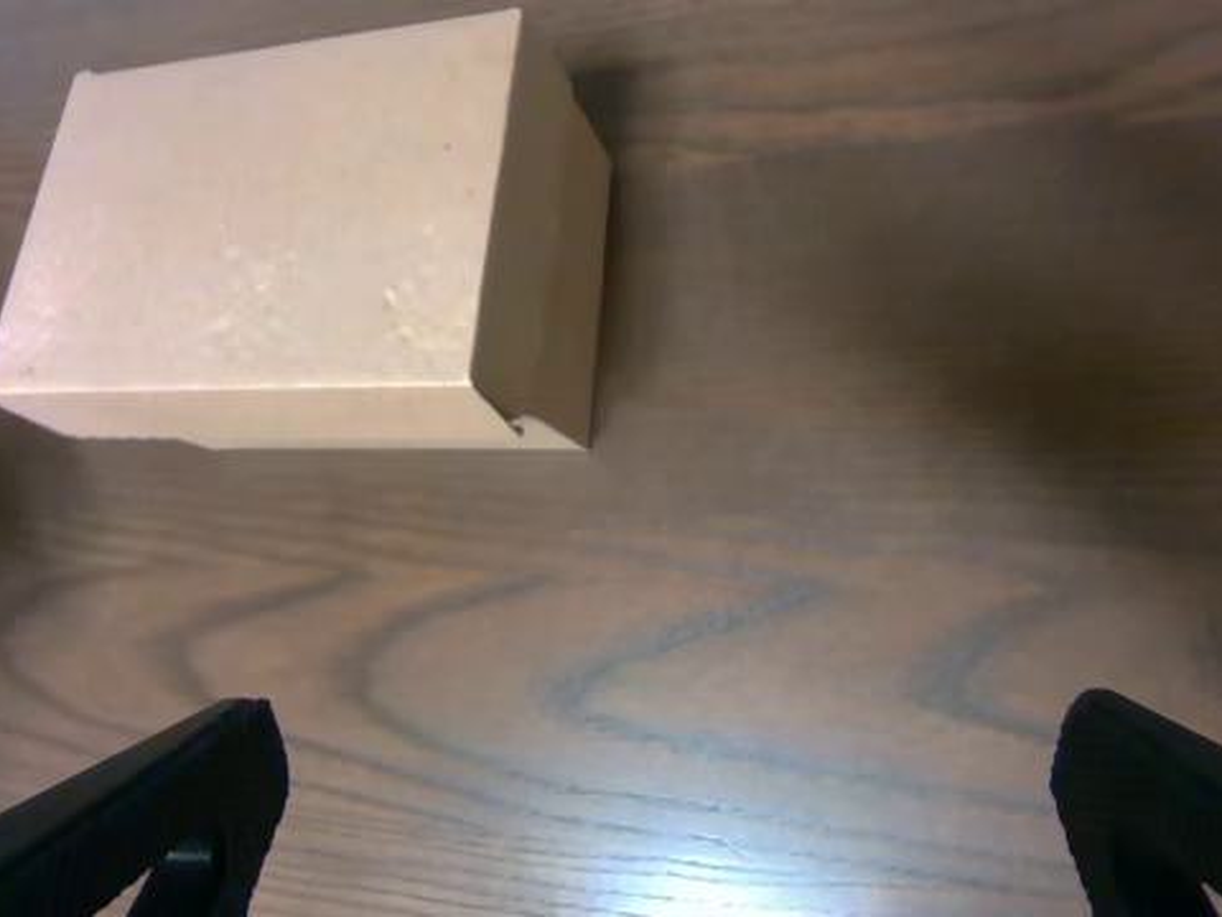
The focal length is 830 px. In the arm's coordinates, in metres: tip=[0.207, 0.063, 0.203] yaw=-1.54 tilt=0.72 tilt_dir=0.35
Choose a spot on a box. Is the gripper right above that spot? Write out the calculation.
Box: pixel (306, 278)
Where the gripper would land: (819, 697)
Gap right in the image ≈ -0.147 m
Gap up in the image ≈ 0.131 m
Image right, in the arm's axes = (cos(yaw), sin(yaw)) = (cos(-1.54), sin(-1.54)) = (0.031, -1.000)
Image up, in the arm's axes = (-sin(yaw), cos(yaw)) = (1.000, 0.031)
Move = gap right × image right + gap up × image up = -0.147 × (0.031, -1.000) + 0.131 × (1.000, 0.031) = (0.126, 0.151) m
Target = tip + move = (0.207, 0.063) + (0.126, 0.151) = (0.333, 0.214) m
Distance to move = √(0.126² + 0.151²) = 0.197 m
Lined up (within 0.02 m)? 0.197 ≥ 0.02, so no
